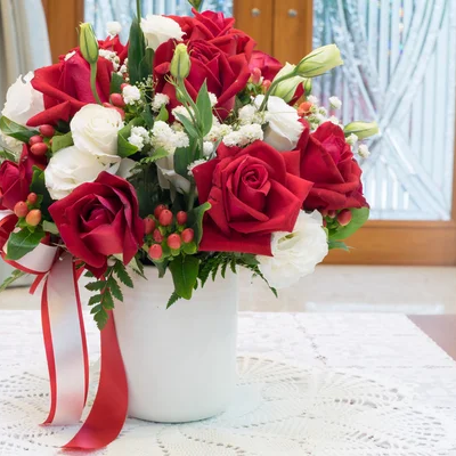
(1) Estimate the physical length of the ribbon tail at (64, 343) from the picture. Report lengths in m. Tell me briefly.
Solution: About 0.17 meters.
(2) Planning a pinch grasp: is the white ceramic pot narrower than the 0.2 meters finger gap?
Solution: yep
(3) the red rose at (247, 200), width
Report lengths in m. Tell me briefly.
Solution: Around 0.12 meters, I'd say.
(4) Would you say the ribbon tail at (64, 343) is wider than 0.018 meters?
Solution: yep
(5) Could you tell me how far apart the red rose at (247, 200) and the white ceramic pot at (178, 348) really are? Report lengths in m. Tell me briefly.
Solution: Roughly 0.20 meters.
